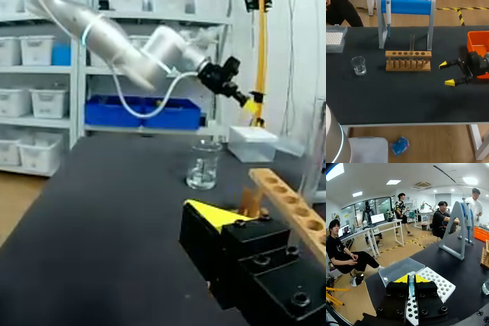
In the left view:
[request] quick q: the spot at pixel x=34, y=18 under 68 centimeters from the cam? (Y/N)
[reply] N
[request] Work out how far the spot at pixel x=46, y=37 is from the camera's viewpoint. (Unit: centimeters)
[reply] 172.7 centimeters
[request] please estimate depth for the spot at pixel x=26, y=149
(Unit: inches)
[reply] 75.9 inches
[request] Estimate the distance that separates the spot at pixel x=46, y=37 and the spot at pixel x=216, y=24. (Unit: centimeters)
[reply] 133.8 centimeters
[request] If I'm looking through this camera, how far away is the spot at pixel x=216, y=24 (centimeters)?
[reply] 192.7 centimeters
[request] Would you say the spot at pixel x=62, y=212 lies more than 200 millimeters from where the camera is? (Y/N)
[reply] Y
